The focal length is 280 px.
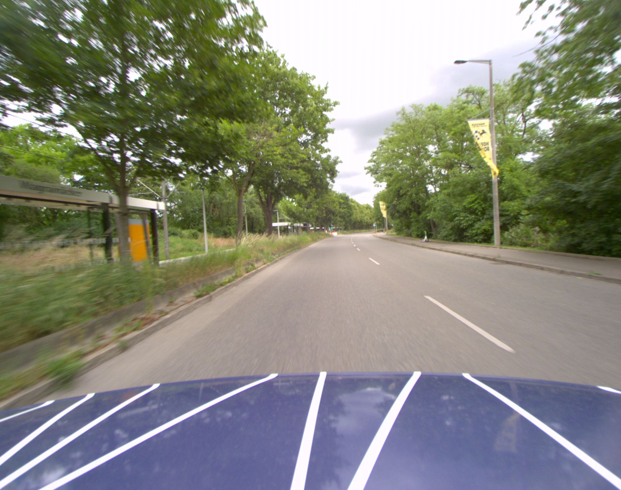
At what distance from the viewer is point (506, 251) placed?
47.4 feet

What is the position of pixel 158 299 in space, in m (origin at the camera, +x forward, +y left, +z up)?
(5.87, 3.07, -1.10)

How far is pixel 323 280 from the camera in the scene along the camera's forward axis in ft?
31.2

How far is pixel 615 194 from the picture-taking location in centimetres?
824

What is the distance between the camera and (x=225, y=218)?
5446 centimetres

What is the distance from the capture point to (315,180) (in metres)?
22.3

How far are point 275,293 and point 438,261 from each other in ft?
29.6

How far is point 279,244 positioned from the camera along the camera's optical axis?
18.5 meters

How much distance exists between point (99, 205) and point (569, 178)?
17.0m

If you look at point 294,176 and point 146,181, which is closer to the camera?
point 146,181

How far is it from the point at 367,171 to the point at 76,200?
3797 cm

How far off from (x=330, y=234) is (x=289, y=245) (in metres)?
43.5

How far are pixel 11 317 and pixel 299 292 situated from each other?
5.40m

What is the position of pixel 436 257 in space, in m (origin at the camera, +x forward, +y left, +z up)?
(15.10, -7.01, -0.67)

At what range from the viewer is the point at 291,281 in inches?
381

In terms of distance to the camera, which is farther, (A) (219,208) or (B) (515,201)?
(A) (219,208)

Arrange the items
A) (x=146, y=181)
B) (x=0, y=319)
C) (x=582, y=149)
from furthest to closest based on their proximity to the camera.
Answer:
(x=582, y=149)
(x=146, y=181)
(x=0, y=319)

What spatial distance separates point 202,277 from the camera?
7937 mm

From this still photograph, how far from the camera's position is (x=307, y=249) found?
2495 centimetres

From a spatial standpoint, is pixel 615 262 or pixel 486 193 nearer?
pixel 615 262

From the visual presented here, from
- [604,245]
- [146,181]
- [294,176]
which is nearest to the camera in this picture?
[146,181]

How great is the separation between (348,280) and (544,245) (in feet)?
41.1

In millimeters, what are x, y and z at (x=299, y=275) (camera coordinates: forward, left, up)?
(10812, 406, -1177)
